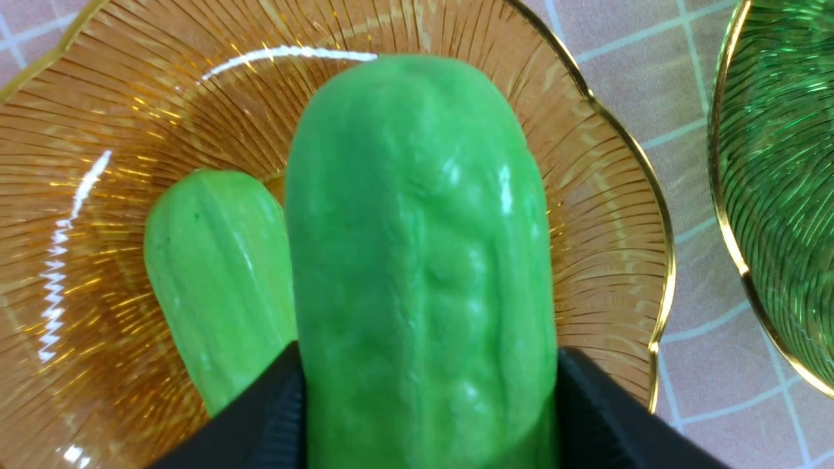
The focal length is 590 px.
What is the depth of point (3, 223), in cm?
19.4
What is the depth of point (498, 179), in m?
0.092
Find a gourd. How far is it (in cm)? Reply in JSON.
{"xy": [415, 207], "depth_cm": 8.8}
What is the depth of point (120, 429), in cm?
23.4
